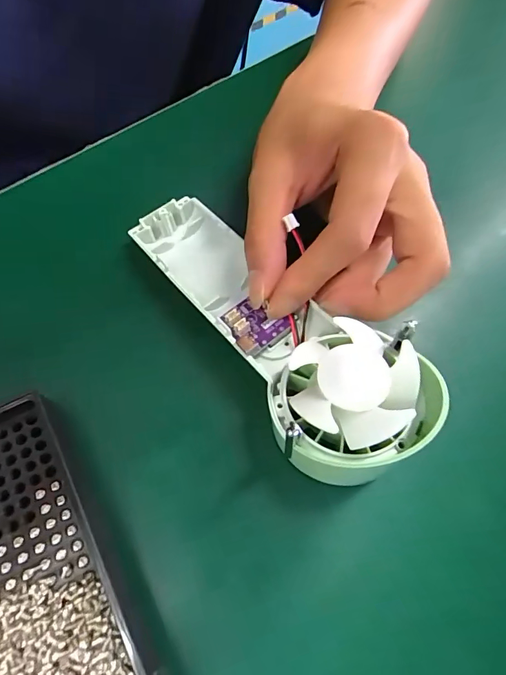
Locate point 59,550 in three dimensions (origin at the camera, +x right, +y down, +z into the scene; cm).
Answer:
(-7.2, 7.9, 14.9)

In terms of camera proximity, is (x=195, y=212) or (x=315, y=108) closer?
(x=315, y=108)

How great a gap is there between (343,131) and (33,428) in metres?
0.18

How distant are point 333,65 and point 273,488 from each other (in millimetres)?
224

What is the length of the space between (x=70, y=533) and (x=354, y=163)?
0.600 ft

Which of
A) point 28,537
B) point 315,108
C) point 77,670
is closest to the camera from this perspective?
point 77,670

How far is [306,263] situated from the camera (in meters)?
0.17

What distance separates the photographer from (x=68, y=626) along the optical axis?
5.28 inches

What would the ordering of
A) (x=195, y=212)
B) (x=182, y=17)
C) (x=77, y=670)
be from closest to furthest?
1. (x=77, y=670)
2. (x=195, y=212)
3. (x=182, y=17)

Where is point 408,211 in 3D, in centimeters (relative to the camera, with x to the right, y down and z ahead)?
(6.5, -5.3, 16.7)

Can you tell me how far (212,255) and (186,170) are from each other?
0.271 feet

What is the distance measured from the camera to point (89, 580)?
0.472 ft

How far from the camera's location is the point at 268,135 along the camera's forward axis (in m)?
0.20

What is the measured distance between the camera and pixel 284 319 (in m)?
0.18

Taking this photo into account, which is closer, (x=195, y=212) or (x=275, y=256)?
(x=275, y=256)

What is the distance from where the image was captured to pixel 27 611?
13.7cm

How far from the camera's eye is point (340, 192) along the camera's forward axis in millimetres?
164

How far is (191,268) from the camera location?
224 millimetres

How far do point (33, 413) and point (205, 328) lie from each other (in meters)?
0.09

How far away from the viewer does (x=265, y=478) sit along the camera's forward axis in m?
0.18

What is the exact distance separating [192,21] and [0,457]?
0.28 metres

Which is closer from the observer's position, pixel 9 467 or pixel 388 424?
pixel 388 424

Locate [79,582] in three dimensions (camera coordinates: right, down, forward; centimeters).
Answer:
(-6.2, 8.8, 14.3)
